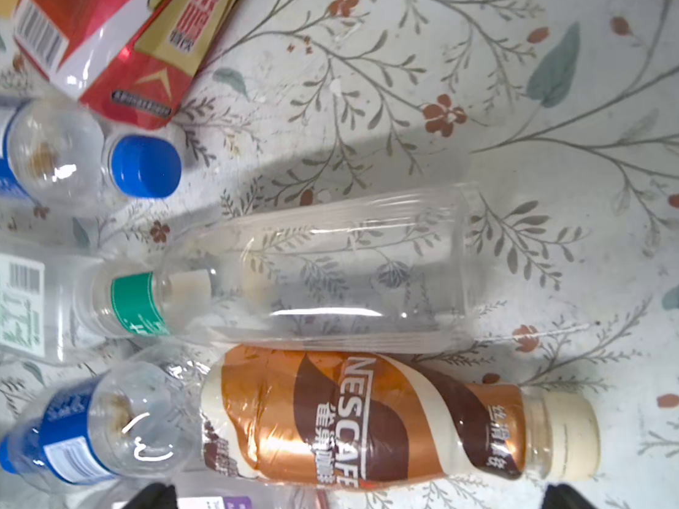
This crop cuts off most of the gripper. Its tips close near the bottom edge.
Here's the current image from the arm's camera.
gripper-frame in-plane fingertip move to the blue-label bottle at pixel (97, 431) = 0.127 meters left / 0.070 meters down
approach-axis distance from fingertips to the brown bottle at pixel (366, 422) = 0.057 meters
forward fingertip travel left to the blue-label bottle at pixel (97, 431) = 0.088 meters
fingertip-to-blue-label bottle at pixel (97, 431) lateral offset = 0.127 meters left
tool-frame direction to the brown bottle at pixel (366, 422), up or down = down
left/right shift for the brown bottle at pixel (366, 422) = 0.004 meters right
